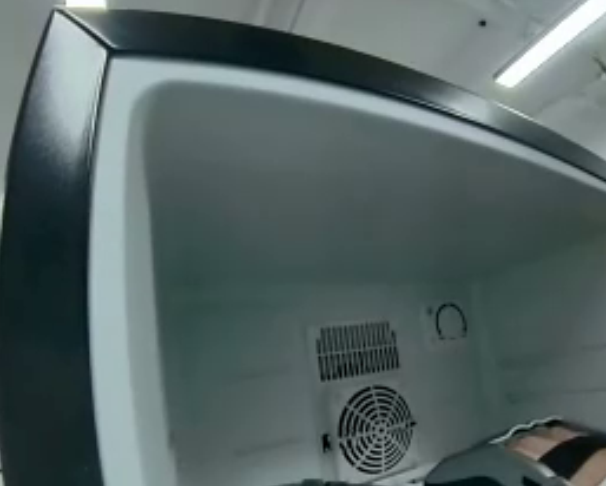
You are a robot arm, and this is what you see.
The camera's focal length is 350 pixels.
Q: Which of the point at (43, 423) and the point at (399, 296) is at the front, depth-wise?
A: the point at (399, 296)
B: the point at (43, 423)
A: B
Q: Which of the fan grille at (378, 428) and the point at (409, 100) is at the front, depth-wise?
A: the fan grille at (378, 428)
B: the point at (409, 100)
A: B
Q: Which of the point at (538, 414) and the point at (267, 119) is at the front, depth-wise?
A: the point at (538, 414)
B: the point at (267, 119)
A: B
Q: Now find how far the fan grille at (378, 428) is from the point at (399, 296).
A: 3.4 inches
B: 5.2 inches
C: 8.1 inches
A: B
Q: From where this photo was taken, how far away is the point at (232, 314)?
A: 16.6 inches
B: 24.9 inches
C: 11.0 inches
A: C
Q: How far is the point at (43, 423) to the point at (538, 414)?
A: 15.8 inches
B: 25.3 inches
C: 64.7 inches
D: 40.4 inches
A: A
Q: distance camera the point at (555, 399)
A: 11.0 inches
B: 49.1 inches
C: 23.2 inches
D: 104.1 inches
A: A
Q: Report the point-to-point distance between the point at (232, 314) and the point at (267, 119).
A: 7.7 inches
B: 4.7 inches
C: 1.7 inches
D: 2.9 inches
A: A
